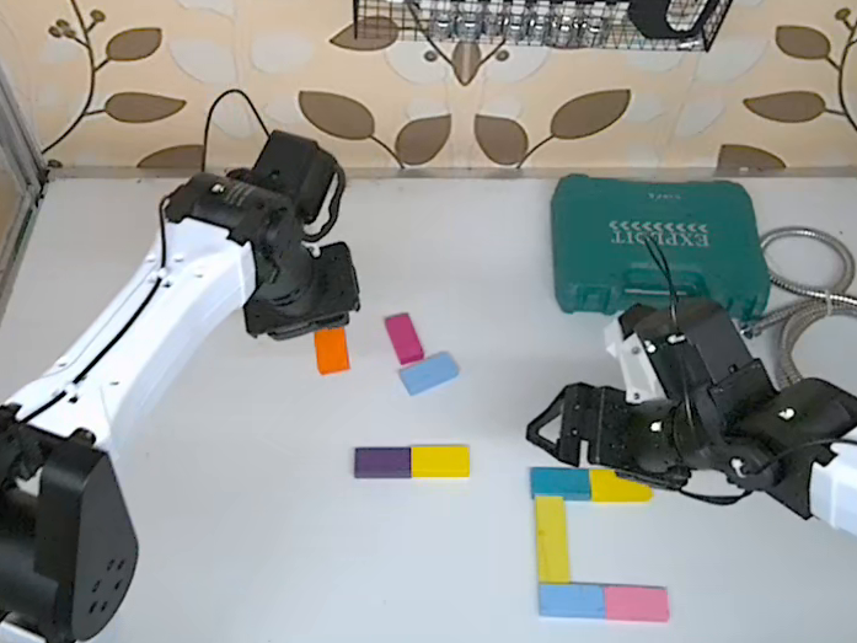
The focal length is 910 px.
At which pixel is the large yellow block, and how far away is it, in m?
(444, 460), 0.946 m
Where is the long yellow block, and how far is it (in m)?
(553, 512), 0.919 m
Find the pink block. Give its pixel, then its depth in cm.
(625, 603), 85.2 cm
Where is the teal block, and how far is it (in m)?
(542, 483), 0.954 m
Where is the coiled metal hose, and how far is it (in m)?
(850, 339), 1.047 m
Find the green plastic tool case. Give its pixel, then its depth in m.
(621, 245), 1.090 m
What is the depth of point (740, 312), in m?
1.048
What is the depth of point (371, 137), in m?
1.229
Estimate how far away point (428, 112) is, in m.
1.197
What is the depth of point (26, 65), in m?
1.146
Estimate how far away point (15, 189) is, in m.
1.261
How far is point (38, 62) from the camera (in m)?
1.142
